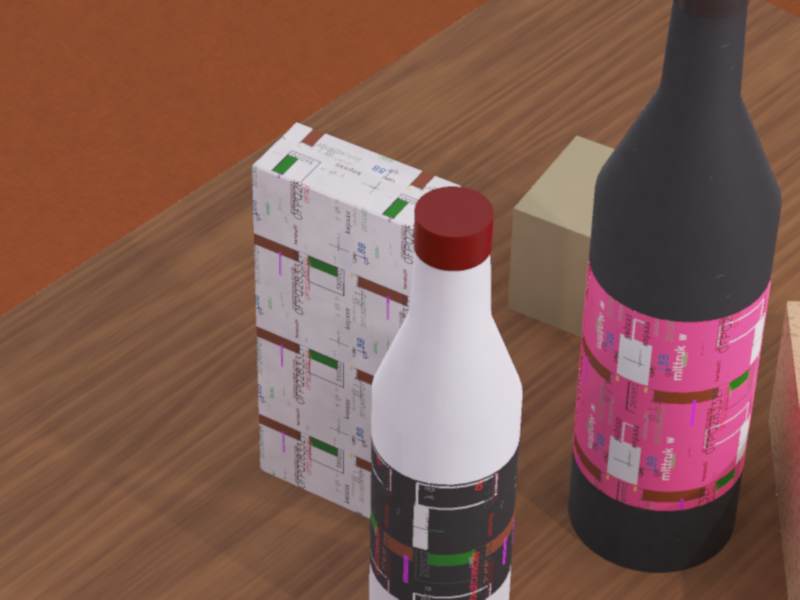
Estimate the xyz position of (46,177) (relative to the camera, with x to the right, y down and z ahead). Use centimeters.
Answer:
(-37.2, -12.9, 276.7)

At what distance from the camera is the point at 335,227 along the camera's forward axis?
3.549 feet

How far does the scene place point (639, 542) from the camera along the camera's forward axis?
115.2 cm

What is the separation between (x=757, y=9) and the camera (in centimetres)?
148.4

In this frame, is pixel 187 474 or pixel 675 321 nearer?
pixel 675 321

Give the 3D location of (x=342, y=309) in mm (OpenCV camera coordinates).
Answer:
(-24, 4, 1110)

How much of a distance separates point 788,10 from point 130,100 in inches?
30.03

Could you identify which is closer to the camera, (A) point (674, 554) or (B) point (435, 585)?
(B) point (435, 585)

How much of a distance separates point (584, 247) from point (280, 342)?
17.4cm

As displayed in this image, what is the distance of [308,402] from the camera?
3.800 feet

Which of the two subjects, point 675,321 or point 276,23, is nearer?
point 675,321

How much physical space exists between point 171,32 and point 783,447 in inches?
73.55

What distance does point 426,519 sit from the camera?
3.466 ft

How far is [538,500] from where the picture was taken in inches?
47.05

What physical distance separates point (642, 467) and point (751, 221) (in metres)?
0.13

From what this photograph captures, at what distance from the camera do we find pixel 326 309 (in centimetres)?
111.5

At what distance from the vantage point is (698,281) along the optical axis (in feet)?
3.44
